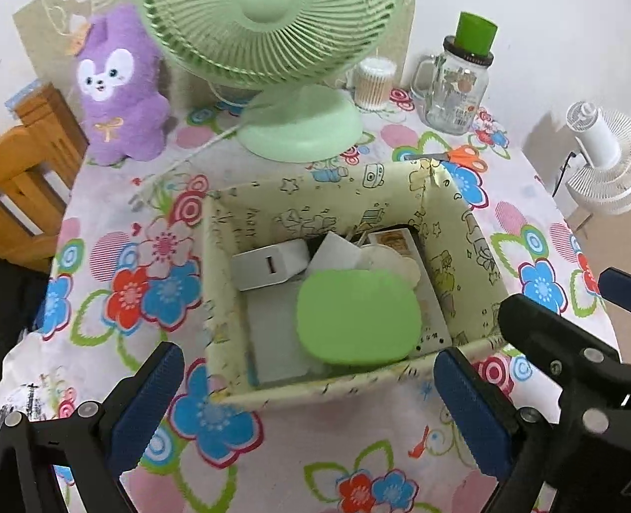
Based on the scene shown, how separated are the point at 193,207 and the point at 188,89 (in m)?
0.225

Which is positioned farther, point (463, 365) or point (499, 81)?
point (499, 81)

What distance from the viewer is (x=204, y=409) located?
0.751ft

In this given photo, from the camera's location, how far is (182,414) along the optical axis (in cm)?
22.5

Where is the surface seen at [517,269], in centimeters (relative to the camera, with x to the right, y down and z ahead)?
(23.5, 1.4, 30.1)

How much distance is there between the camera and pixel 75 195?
34.1cm

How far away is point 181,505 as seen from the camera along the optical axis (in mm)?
182

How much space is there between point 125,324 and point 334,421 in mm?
220

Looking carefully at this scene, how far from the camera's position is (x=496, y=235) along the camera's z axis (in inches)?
12.72

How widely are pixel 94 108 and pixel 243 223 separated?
0.279m

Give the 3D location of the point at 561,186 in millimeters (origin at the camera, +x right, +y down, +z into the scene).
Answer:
(618, -175, 573)

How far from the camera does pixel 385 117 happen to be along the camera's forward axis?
1.383 feet

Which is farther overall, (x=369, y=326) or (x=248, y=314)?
(x=248, y=314)

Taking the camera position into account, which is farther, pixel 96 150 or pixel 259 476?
pixel 96 150

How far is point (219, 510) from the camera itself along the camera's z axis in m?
0.184

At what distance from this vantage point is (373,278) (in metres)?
0.229

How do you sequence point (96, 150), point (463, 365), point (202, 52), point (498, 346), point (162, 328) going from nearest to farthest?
point (463, 365) < point (498, 346) < point (202, 52) < point (162, 328) < point (96, 150)

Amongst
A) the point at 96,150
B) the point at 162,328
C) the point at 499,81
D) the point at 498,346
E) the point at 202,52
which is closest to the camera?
the point at 498,346

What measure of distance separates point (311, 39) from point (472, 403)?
247 millimetres

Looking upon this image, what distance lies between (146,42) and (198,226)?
253 mm

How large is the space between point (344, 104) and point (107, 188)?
14.02 inches

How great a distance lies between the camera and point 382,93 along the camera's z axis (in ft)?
1.319

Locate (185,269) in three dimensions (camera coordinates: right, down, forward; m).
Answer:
(-0.132, 0.013, 0.292)
